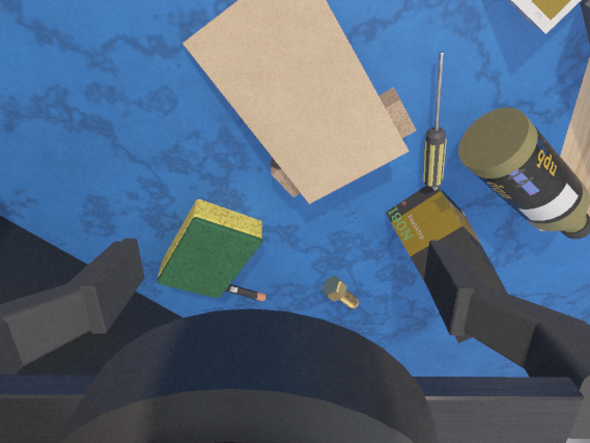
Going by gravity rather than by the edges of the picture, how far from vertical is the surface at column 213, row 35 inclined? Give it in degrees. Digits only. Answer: 80
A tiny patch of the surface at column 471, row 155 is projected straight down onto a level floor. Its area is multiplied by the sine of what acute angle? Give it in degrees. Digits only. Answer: 0
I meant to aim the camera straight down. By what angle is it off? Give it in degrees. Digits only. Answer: 46
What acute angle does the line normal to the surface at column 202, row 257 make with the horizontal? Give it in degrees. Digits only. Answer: 90
